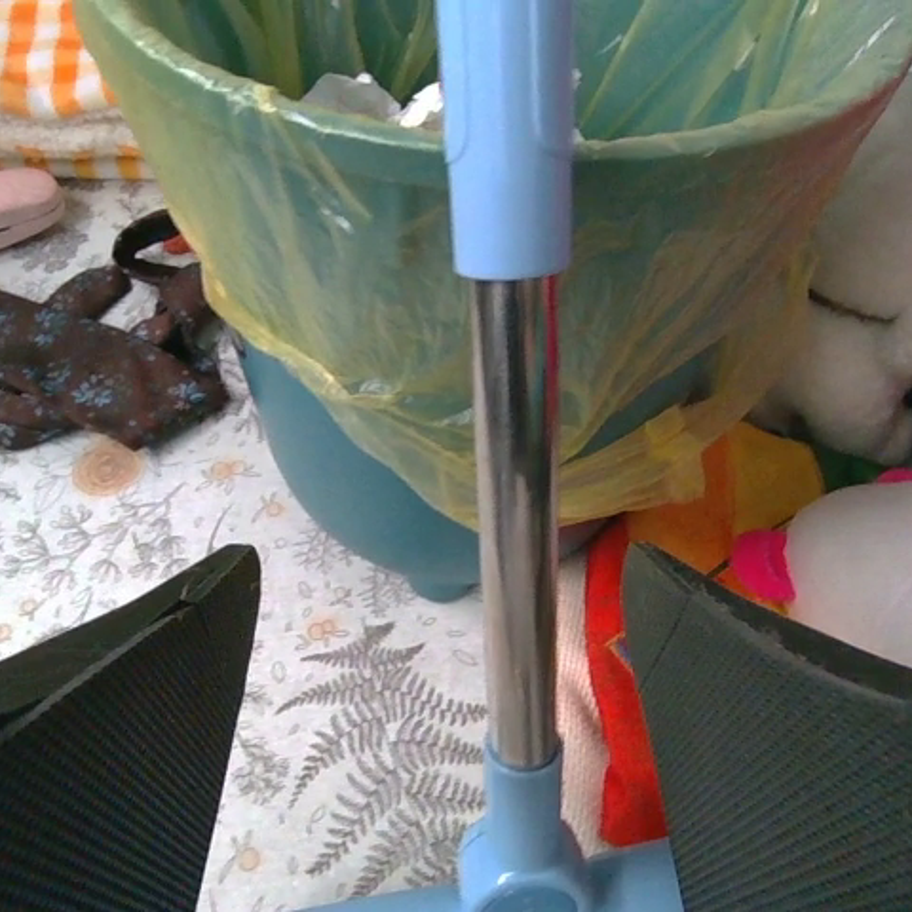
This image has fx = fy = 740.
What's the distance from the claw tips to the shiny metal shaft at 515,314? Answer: 0.050 m.
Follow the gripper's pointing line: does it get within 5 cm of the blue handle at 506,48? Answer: No.
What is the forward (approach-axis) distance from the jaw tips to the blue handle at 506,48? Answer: 0.051 m.
